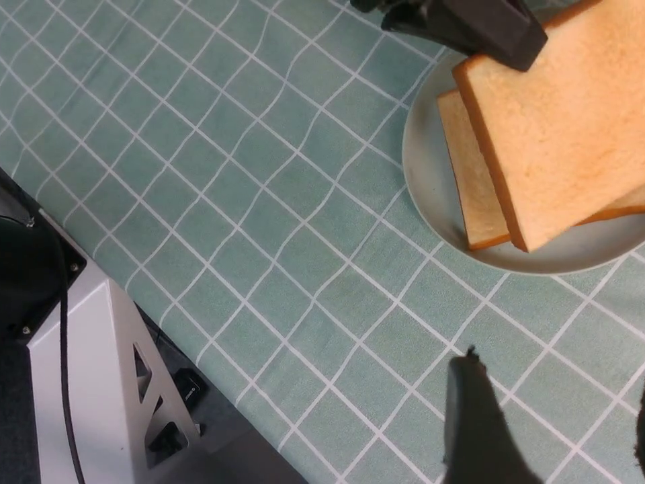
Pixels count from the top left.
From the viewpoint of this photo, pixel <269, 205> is 498 mm away.
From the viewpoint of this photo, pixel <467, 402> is 94 mm away.
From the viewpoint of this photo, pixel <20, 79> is 656 mm away.
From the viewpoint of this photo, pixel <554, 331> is 384 mm away.
